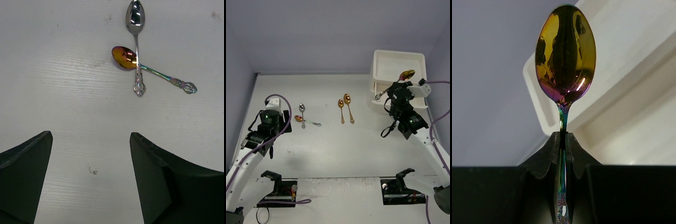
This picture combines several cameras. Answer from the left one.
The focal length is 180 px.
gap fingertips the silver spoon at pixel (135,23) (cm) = 24.8
